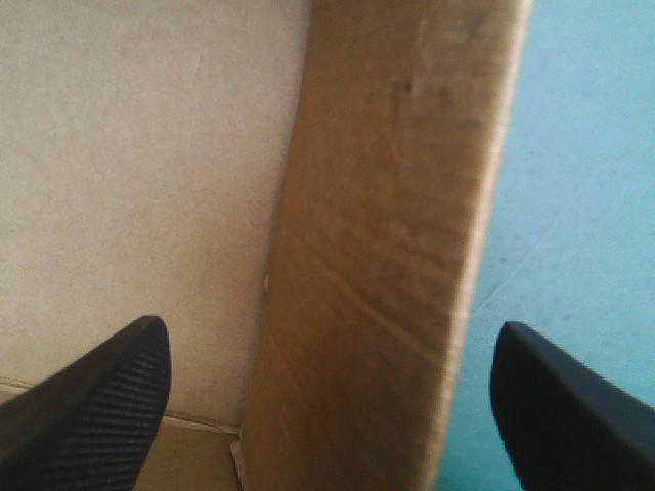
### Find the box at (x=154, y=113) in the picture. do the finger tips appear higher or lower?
The finger tips are lower in the picture.

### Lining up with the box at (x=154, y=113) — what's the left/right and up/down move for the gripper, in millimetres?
61 mm left and 47 mm up should do it.

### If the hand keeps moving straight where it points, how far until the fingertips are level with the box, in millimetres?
73 mm or so.

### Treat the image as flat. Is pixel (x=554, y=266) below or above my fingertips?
Pixel (x=554, y=266) appears above the fingertips in the image.

